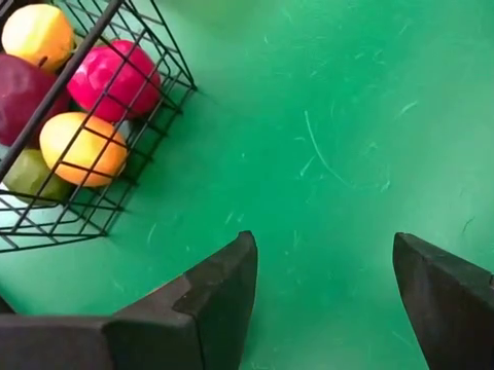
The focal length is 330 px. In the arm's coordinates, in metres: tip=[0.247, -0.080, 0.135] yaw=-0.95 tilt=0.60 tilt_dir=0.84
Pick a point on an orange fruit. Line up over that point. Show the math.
Orange fruit: pixel (59, 135)
Where the gripper would land: (338, 258)
Offset right in the image ~ -0.207 m
Offset up in the image ~ 0.090 m
Image right, in the arm's axes = (cos(yaw), sin(yaw)) = (cos(-0.95), sin(-0.95)) = (0.582, -0.813)
Image up, in the arm's axes = (-sin(yaw), cos(yaw)) = (0.813, 0.582)
Move = offset right * image right + offset up * image up = -0.207 * (0.582, -0.813) + 0.090 * (0.813, 0.582) = (-0.047, 0.221) m
New position = tip + move = (0.247, -0.080) + (-0.047, 0.221) = (0.200, 0.141) m
Length of the move = sqrt((-0.047)**2 + 0.221**2) = 0.226 m
Already lined up (within 0.02 m)? 0.226 >= 0.02, so no
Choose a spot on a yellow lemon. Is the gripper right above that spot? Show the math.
Yellow lemon: pixel (38, 31)
Where the gripper would land: (338, 258)
Offset right in the image ~ -0.265 m
Offset up in the image ~ 0.202 m
Image right, in the arm's axes = (cos(yaw), sin(yaw)) = (cos(-0.95), sin(-0.95)) = (0.582, -0.813)
Image up, in the arm's axes = (-sin(yaw), cos(yaw)) = (0.813, 0.582)
Move = offset right * image right + offset up * image up = -0.265 * (0.582, -0.813) + 0.202 * (0.813, 0.582) = (0.010, 0.333) m
New position = tip + move = (0.247, -0.080) + (0.010, 0.333) = (0.257, 0.253) m
Length of the move = sqrt(0.010**2 + 0.333**2) = 0.333 m
Lined up (within 0.02 m)? 0.333 >= 0.02, so no
